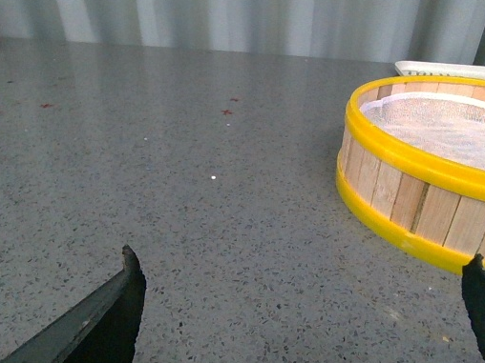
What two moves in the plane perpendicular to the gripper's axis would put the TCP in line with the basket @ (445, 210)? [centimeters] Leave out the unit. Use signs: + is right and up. +9.5, -4.7
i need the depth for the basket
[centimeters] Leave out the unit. 22.0
